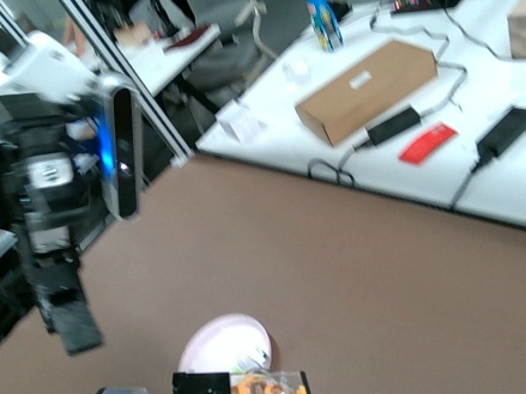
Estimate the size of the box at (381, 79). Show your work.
Real size ≈ 31.0 cm
Opposite edges: (310, 128), (427, 49)
Apparent size = √((427 − 310)² + (128 − 49)²) = 141 px
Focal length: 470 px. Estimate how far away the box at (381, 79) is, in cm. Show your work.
Distance from the camera = focal length × real size / apparent size = 470 × 31.0 / 141 = 103.3 cm
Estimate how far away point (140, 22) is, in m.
2.429
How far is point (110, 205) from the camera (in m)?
0.318
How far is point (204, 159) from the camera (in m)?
1.340
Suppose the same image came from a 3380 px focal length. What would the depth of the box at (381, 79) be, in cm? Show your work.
Distance from the camera = focal length × real size / apparent size = 3380 × 31.0 / 141 = 743.1 cm
